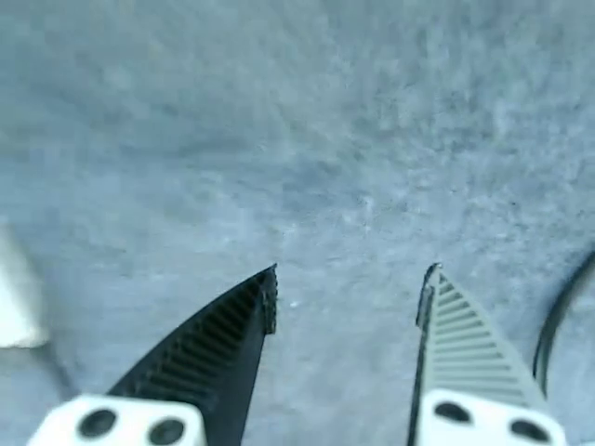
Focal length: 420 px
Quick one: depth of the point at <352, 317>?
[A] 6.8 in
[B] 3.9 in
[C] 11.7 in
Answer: A
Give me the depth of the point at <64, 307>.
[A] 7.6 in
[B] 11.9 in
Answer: A
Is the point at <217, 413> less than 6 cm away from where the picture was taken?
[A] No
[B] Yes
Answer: A
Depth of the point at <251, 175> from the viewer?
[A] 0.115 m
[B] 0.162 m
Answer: B
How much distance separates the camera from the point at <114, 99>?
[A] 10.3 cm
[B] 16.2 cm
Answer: B
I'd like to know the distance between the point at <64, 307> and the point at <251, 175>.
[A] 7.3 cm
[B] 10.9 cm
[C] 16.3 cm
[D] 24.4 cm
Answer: B
